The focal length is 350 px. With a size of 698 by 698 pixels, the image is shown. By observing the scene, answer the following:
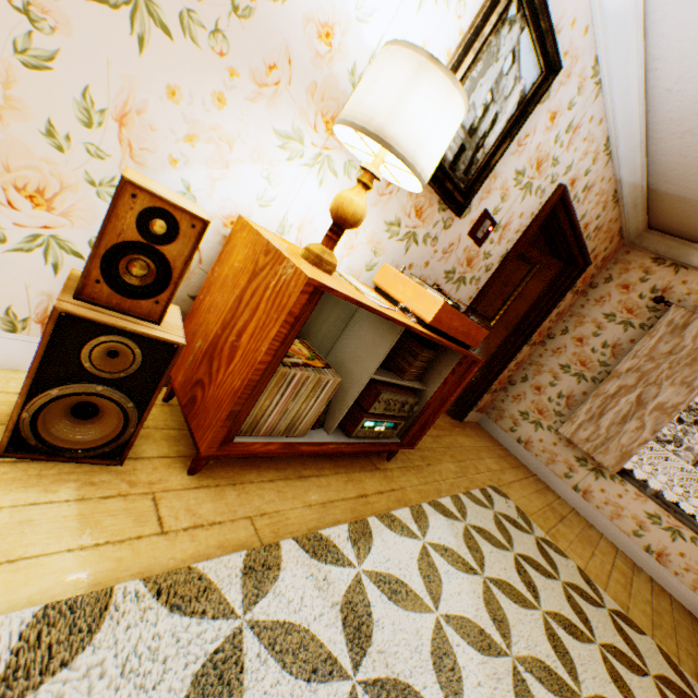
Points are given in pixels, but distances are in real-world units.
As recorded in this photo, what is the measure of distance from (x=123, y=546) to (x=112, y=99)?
1.43m

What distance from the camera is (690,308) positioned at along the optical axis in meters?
3.90

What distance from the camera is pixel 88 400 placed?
46.9 inches

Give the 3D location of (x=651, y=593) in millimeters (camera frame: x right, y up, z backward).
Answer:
(2837, -2295, -3271)

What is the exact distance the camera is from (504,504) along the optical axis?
10.0 ft

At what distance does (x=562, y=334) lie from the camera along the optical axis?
4.66 m

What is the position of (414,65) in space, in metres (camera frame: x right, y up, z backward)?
(0.21, 0.92, -1.13)

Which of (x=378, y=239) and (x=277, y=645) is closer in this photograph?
(x=277, y=645)

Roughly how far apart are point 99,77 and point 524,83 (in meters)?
2.14

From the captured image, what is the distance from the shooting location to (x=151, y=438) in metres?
1.50

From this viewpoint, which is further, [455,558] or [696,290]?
[696,290]

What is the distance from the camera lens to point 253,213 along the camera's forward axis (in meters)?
1.60

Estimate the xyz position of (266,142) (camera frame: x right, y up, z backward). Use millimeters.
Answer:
(-345, 865, -1461)

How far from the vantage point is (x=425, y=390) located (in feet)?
7.80

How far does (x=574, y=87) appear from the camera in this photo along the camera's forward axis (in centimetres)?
231

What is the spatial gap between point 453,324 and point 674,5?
7.23 ft

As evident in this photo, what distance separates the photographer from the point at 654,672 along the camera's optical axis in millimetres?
2125

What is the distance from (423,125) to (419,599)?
189 cm

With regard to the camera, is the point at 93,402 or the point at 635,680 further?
the point at 635,680

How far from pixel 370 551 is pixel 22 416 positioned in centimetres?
143

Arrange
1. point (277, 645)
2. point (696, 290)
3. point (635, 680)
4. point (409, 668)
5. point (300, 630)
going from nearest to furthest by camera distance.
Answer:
point (277, 645) → point (300, 630) → point (409, 668) → point (635, 680) → point (696, 290)

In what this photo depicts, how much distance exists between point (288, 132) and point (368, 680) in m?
2.04

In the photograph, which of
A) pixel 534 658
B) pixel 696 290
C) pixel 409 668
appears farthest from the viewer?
pixel 696 290
